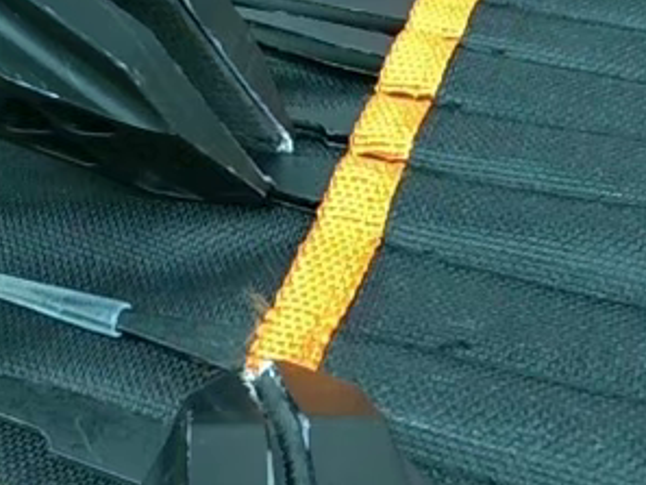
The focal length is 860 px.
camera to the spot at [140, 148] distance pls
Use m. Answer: 0.126 m.
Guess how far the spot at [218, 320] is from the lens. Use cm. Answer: 11.9 cm.
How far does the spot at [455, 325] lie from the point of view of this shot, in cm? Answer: 11.9 cm.
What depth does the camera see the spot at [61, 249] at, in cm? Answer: 12.7 cm.
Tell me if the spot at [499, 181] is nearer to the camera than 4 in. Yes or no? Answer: No.
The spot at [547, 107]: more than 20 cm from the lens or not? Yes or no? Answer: No.
